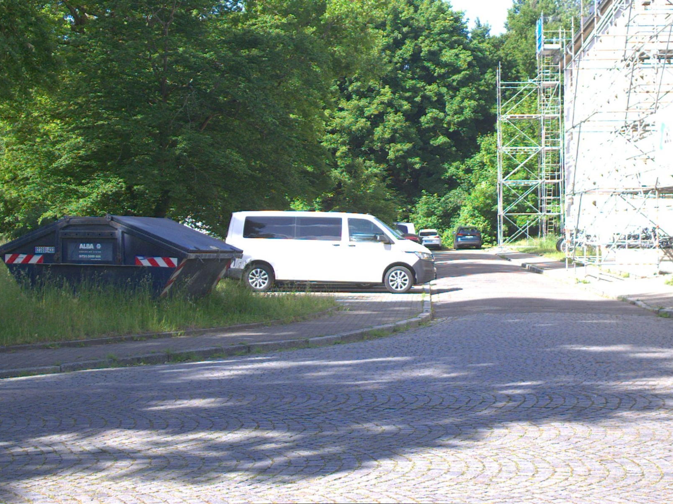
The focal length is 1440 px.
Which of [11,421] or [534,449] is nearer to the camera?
[534,449]

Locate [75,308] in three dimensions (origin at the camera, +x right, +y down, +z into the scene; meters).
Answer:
(-3.69, 0.79, 20.37)

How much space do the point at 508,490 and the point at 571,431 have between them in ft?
7.38

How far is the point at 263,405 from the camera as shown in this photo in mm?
11820

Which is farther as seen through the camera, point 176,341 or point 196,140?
point 196,140

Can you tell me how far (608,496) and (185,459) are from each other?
2.89 metres

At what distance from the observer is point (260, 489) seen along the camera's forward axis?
8.32 m

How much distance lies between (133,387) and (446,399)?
3323 mm

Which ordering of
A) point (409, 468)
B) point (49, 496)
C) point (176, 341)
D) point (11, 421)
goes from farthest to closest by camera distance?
point (176, 341) > point (11, 421) > point (409, 468) > point (49, 496)

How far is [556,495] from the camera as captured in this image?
8080 mm

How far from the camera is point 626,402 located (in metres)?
11.9

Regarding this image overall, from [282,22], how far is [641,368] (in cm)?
4165

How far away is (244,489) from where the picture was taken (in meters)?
8.50

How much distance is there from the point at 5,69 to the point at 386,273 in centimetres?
1102

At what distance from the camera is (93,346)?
19023mm

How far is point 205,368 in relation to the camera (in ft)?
51.9

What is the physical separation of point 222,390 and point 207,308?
27.9 feet

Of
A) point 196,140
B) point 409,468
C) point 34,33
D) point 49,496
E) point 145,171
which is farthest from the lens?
point 145,171

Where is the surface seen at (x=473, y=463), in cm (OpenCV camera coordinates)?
(87, 135, 921)

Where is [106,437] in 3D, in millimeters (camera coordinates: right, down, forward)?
(-1631, 1303, 10222)

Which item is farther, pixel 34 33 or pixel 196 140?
pixel 196 140

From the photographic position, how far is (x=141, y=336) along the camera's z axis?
19.6m

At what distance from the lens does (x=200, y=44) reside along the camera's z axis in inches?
2248
